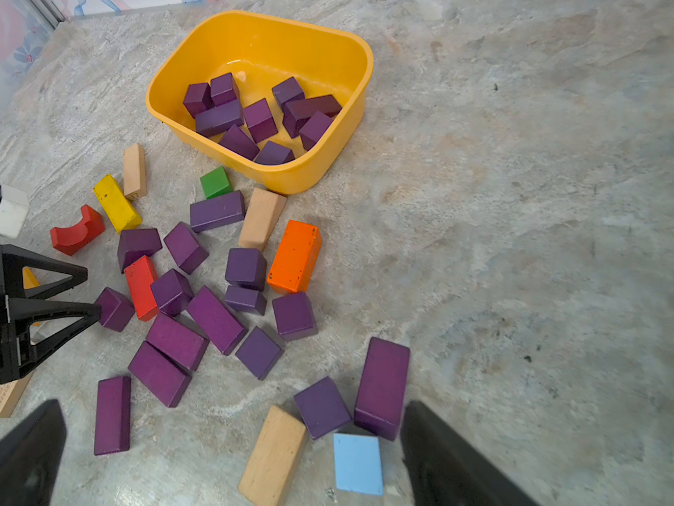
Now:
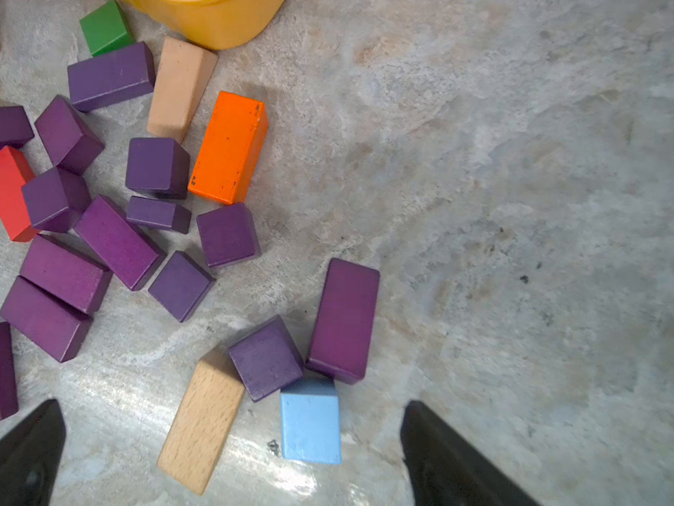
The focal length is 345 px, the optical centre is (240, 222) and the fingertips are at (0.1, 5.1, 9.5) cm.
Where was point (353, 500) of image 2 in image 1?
out of view
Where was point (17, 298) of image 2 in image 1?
[141, 357]
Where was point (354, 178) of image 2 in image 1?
[385, 279]
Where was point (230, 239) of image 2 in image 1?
[296, 315]
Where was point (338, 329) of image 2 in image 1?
[377, 388]
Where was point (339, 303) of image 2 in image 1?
[378, 369]
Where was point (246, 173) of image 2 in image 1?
[306, 272]
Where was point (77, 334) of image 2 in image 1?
[181, 385]
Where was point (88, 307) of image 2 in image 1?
[191, 365]
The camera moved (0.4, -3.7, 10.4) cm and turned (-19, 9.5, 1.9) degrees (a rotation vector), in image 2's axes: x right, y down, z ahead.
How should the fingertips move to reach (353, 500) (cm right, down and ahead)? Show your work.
Match in image 1: out of view, so can't triangulate
Depth by eye ~ 20.6 cm
Right of the camera ~ 6.8 cm
Down from the camera ~ 15.5 cm
Offset = (right, down, depth) - fingertips = (6.8, 15.5, 20.6) - (0.1, 5.1, 9.5) = (6.7, 10.4, 11.1) cm
Is that point where the fingertips would close? no
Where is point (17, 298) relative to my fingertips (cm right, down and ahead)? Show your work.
Match in image 1: (141, 357)
Lens distortion: small
With the camera's turn undone = (141, 357) rotated by (19, -9.5, -1.9) degrees = (88, 244)
Disparity in x = 88 - 17 = 71 px
Pixels from centre = 88 - 240 = -152 px
Depth = (focal length * move right - pixels from centre * move ahead) / disparity = (345 * 0.4 - (-152) * 10.4) / 71 = (138 - (-1580.8)) / 71 = 1718.8 / 71 = 24.2 cm
Right of the camera ~ -15.6 cm
Down from the camera ~ 4.9 cm
Offset = (right, down, depth) - fingertips = (-15.6, 4.9, 24.2) - (0.1, 5.1, 9.5) = (-15.7, -0.2, 14.7) cm
Is that point where the fingertips would close? no
